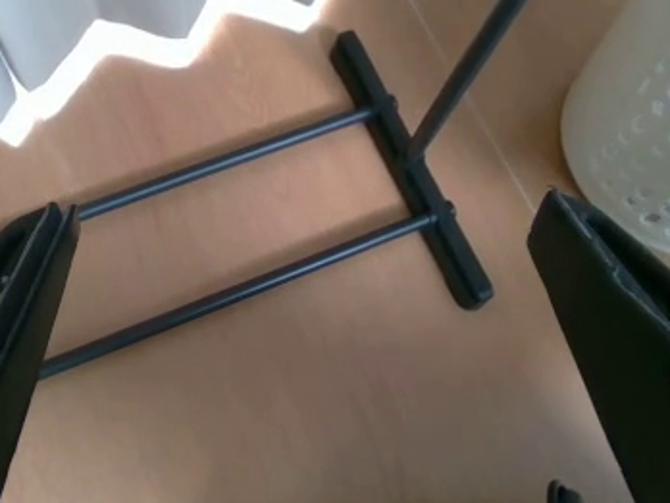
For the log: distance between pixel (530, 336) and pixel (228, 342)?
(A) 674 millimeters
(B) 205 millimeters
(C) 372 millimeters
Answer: C
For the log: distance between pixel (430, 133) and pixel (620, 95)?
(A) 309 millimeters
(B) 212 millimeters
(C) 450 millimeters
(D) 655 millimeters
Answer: B
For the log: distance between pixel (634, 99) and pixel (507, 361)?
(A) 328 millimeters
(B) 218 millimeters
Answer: A
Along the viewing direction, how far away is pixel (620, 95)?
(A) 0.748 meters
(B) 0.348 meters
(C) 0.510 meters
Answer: A
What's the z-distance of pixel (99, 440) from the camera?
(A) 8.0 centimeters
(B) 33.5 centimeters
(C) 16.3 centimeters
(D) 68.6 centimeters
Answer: D
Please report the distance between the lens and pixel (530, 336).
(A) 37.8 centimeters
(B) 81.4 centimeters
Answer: B
